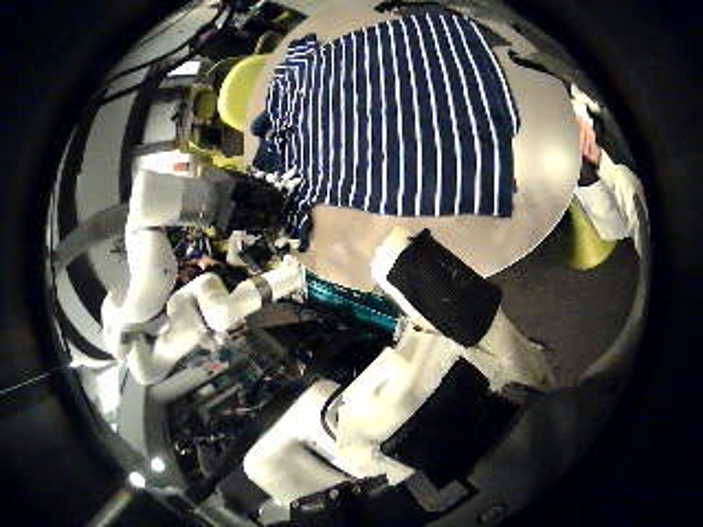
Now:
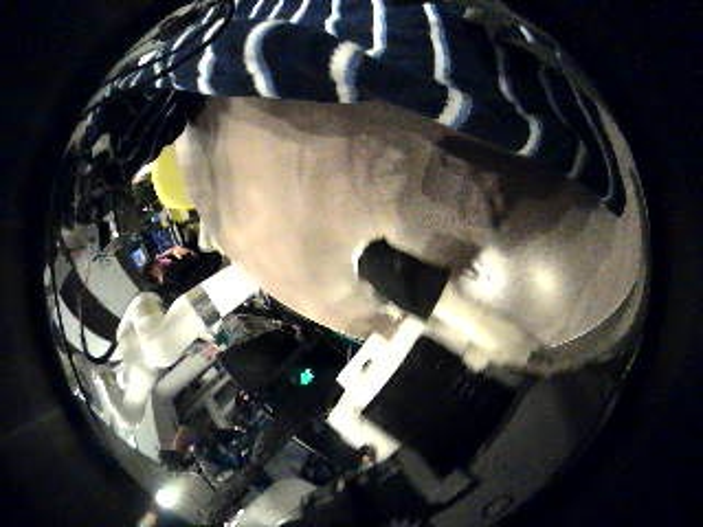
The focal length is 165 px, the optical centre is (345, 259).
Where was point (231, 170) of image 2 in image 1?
[315, 206]
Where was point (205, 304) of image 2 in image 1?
[265, 288]
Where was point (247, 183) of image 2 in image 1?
[325, 215]
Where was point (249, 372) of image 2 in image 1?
[289, 340]
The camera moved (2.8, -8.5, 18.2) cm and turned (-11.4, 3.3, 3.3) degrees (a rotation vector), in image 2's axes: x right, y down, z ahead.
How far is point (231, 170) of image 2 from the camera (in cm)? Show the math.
In image 1: (315, 206)
Lens distortion: too large to triangulate
Depth by eye ≈ 14.7 cm
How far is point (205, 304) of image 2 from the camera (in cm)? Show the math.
In image 1: (265, 288)
Lens distortion: too large to triangulate
Depth by eye ≈ 27.1 cm
